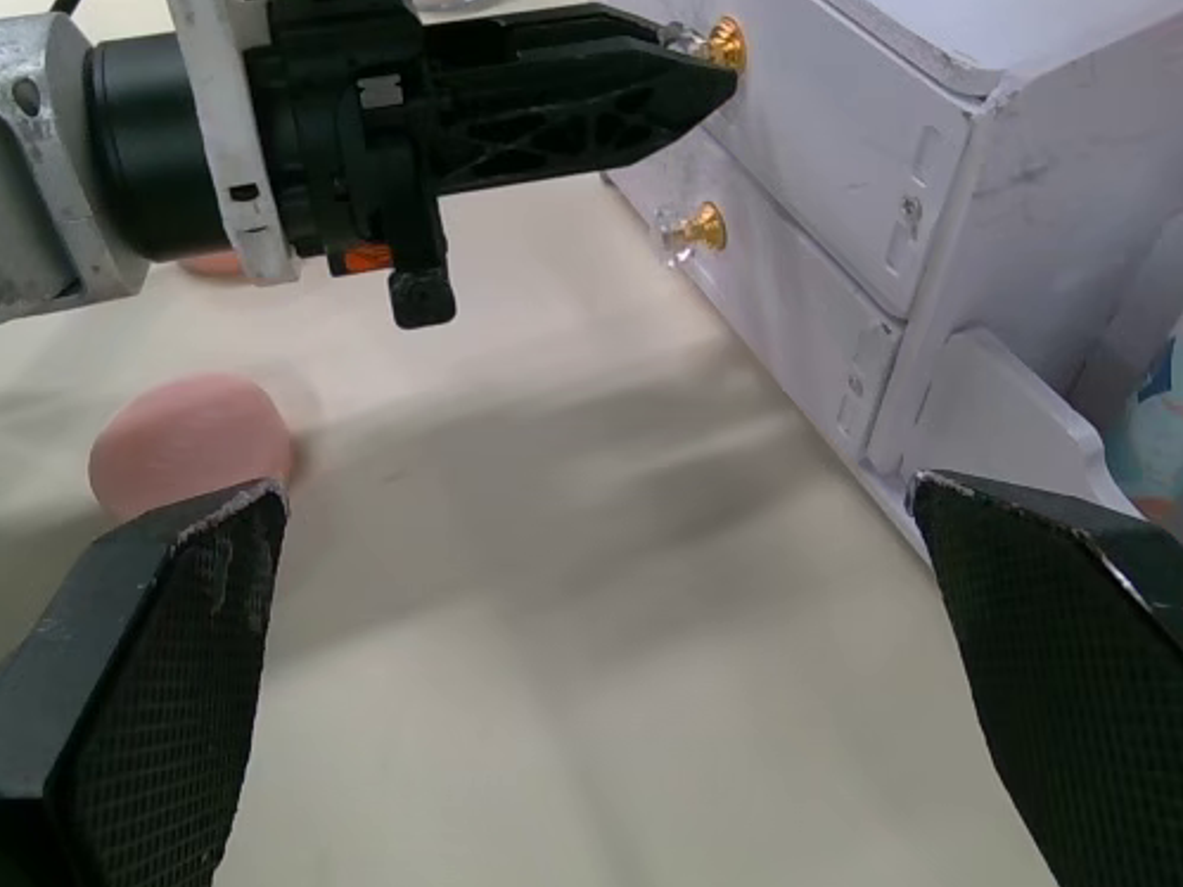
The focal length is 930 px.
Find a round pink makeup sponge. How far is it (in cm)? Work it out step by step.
Pixel: (197, 435)
Edges: (88, 465), (281, 418)
Span in pixels = √((281 - 88)² + (465 - 418)²) = 199 px
Real span ≈ 5.4 cm
Depth = focal length · real span / span in pixels = 930 · 5.4 / 199 = 25.2 cm
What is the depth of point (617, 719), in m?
0.211
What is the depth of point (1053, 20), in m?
0.162
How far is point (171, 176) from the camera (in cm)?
18.8
